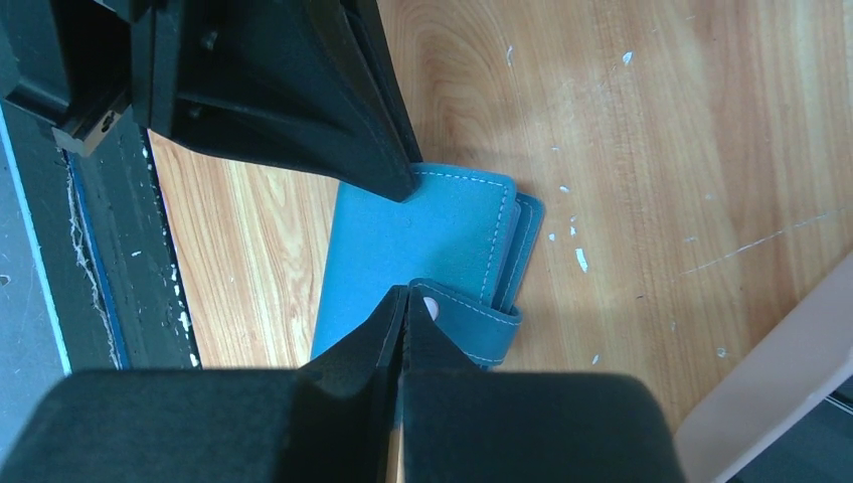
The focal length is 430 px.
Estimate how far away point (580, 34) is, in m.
0.148
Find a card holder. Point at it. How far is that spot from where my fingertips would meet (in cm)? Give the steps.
Where the fingertips would meet: at (405, 296), depth ≈ 14.9 cm
Card holder: at (446, 242), depth ≈ 15.6 cm
Ahead = object depth - fingertip depth = 15.6 - 14.9 = 0.7 cm
Right of the fingertips ≈ 1.4 cm
Down from the fingertips ≈ -1.9 cm
Distance = sqrt(ahead^2 + right^2 + down^2) = sqrt(0.7^2 + 1.4^2 + (-1.9)^2) = 2.5 cm
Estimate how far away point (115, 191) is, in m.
0.252
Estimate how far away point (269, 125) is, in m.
0.132
